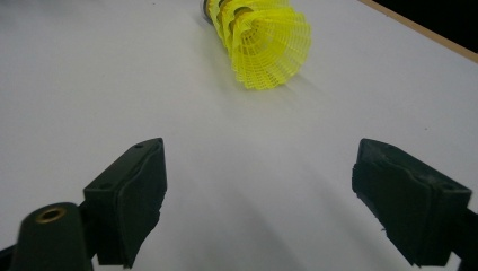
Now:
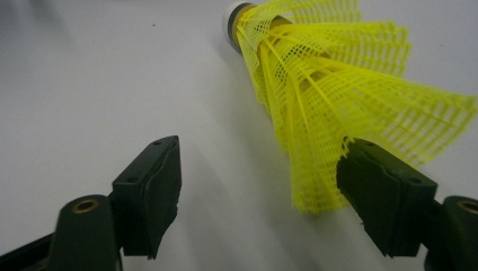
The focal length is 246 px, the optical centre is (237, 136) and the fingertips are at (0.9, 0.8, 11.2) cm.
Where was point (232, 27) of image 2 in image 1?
[207, 5]
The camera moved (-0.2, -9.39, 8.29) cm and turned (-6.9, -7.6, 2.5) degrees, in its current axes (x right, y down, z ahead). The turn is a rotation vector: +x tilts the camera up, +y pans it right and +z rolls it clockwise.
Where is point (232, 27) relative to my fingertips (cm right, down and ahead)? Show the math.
Same point in image 1: (207, 5)
Lens distortion: small
With the camera's turn undone = (207, 5) rotated by (6.9, 7.6, -2.5) degrees = (232, -34)
Parallax in y = -34 - 27 = -61 px
Pixels from centre = -34 - 136 = -170 px
Depth = (focal length · move down - pixels from centre · move ahead) / parallax = (246 · (-9.39) - (-170) · 8.29) / (-61) = (-2309.94 - (-1409.3)) / (-61) = -900.64 / (-61) = 14.8 cm
Right of the camera = (x - centre x) · depth / focal length = (232 - 237) · 14.8 / 246 = -0.3 cm
Down from the camera = (y - centre y) · depth / focal length = (27 - 136) · 14.8 / 246 = -6.6 cm
Offset = (right, down, depth) - fingertips = (-0.3, -6.6, 14.8) - (0.9, 0.8, 11.2) = (-1.2, -7.4, 3.6) cm
Between the fingers? no
